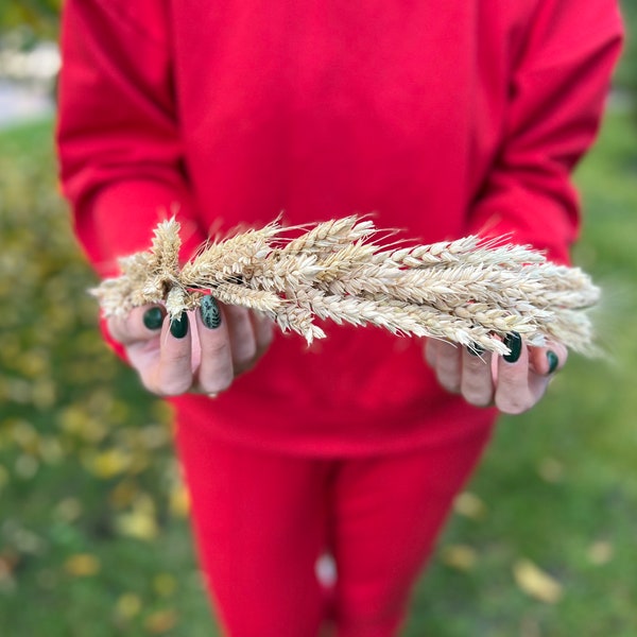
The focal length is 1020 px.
the braided wheat wreath real width: 2.3 inches
nearer item, the yellow leaf at (536, 582) vs the braided wheat wreath: the braided wheat wreath
the braided wheat wreath long side: 10.9 inches
